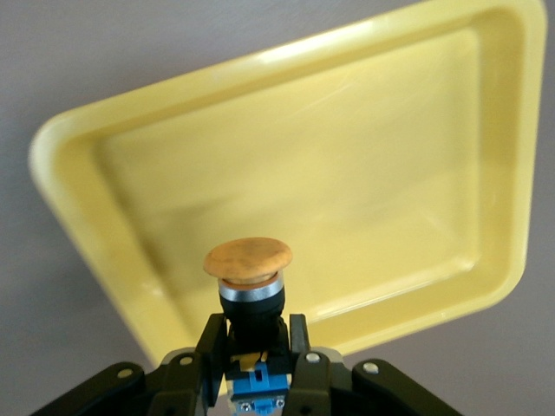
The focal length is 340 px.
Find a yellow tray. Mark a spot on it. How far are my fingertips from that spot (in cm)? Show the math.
Where the fingertips would meet: at (257, 331), depth ≈ 16.4 cm
Yellow tray: at (368, 143), depth ≈ 25.5 cm
Ahead = object depth − fingertip depth = 25.5 − 16.4 = 9.1 cm
Right of the fingertips ≈ 7.9 cm
Down from the fingertips ≈ -11.0 cm
Distance = √(ahead² + right² + down²) = √(9.1² + 7.9² + (-11.0)²) = 16.3 cm
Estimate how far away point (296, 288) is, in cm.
30.3
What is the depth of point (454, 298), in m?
0.313
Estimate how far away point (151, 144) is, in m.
0.231
